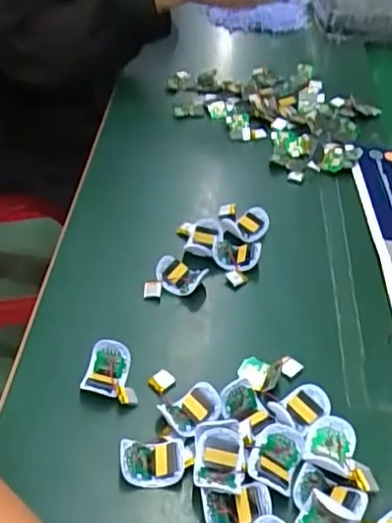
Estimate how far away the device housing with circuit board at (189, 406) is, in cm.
41.2
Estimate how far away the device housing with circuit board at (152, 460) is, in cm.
39.1
